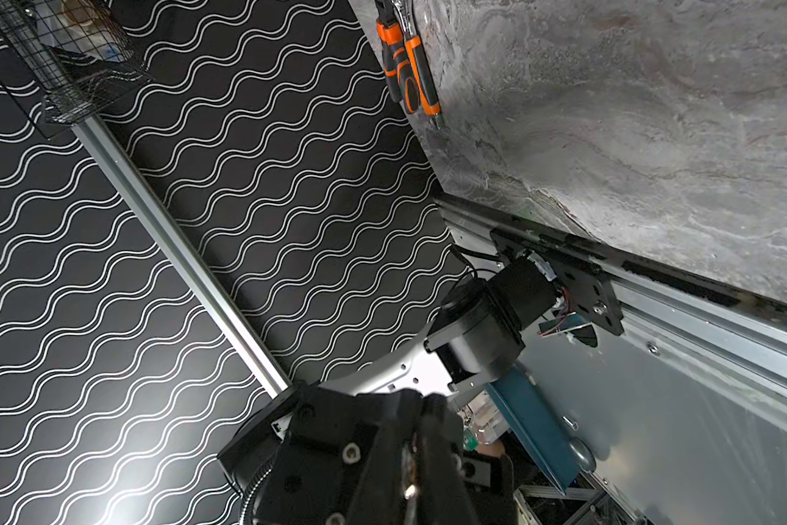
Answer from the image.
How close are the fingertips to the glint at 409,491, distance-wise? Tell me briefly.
The separation between the fingertips and the glint at 409,491 measures 2.8 centimetres.

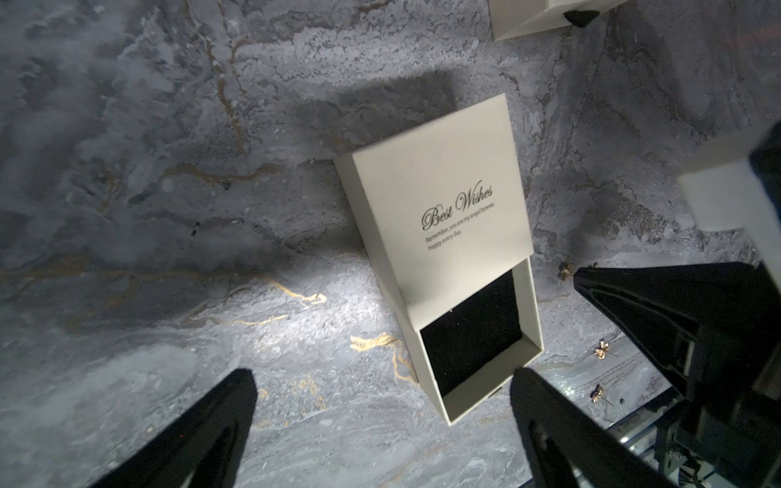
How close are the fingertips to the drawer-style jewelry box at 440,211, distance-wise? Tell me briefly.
The separation between the fingertips and the drawer-style jewelry box at 440,211 measures 6.8 centimetres.

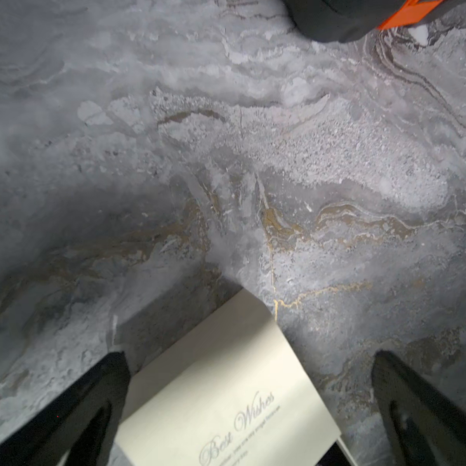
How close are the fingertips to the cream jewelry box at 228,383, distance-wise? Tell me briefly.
The separation between the fingertips and the cream jewelry box at 228,383 measures 3.1 centimetres.

